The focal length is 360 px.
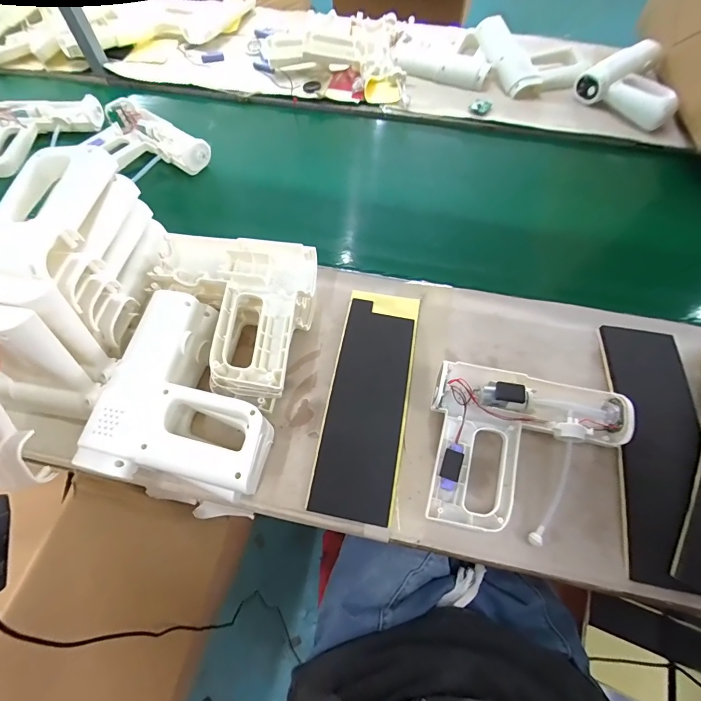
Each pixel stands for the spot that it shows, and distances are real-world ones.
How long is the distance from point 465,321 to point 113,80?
91.0 centimetres

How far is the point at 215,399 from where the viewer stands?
0.381 meters

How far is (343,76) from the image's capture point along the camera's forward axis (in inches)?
30.39

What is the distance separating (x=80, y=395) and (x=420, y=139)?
0.767 metres

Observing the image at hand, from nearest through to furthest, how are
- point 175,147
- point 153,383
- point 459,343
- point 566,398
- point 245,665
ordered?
point 153,383 → point 566,398 → point 459,343 → point 175,147 → point 245,665

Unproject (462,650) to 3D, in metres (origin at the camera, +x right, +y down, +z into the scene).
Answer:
(0.125, 0.337, 0.400)

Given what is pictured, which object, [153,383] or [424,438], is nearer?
[153,383]

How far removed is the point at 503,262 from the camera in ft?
3.365

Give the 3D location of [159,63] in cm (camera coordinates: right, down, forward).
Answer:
(-42.4, -63.6, 79.0)

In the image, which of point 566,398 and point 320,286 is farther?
point 320,286

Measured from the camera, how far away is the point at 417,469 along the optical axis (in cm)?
42.0

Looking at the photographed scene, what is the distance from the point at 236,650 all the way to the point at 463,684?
0.822 meters

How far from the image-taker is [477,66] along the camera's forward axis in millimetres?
736

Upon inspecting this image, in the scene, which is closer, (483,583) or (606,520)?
(606,520)

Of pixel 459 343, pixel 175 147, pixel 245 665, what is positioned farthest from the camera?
pixel 245 665

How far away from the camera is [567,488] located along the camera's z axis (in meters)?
0.402

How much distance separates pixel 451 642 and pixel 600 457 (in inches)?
10.85

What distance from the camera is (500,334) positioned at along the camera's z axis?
490 mm

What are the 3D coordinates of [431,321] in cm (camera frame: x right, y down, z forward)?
(11.3, -4.0, 49.9)

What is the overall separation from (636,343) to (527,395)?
0.192 meters

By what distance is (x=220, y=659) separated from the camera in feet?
3.053

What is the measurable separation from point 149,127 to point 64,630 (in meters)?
0.766

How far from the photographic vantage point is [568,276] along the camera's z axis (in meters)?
0.932
